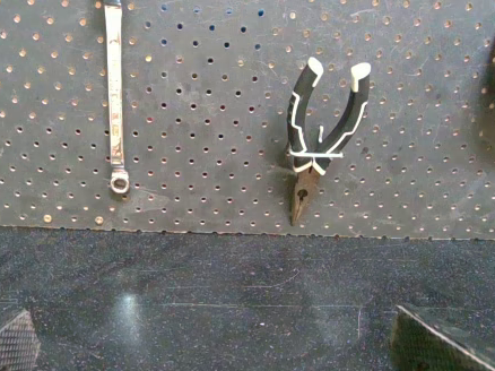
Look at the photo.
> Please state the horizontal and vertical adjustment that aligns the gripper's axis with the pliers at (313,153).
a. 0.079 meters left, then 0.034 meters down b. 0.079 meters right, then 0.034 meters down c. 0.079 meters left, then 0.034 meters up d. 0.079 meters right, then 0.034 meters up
b.
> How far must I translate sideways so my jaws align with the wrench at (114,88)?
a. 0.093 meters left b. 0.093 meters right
a.
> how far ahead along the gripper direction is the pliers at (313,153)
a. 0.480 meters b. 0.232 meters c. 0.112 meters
b.
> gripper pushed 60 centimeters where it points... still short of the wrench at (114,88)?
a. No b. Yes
a.
